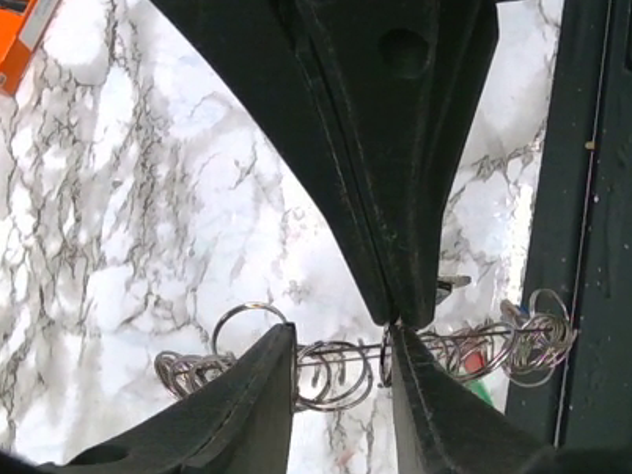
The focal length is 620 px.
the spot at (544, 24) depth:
0.427 m
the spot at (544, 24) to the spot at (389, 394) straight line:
0.279 m
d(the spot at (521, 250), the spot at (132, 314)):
0.252 m
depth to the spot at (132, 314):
0.399 m
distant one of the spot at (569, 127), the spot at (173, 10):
the spot at (569, 127)
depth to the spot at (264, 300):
0.395 m
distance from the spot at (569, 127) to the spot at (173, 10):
0.375 m
